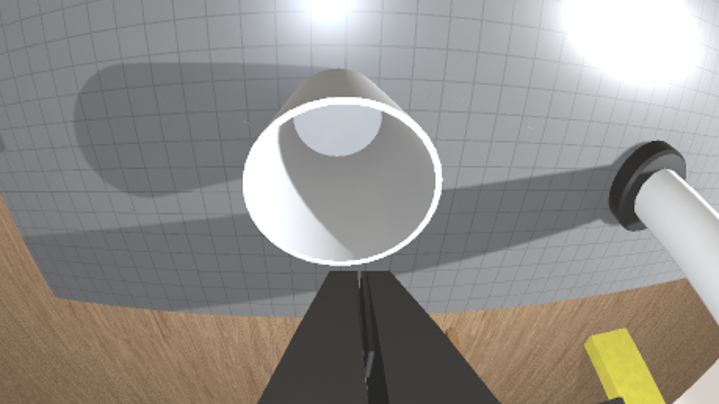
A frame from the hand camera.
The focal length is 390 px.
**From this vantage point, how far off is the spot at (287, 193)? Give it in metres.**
The spot at (287, 193) sits about 0.211 metres away.

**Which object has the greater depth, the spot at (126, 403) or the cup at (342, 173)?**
The spot at (126, 403) is further away.

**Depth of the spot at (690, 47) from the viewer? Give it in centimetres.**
Approximately 22.6 centimetres.

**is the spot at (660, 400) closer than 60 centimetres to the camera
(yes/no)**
No.

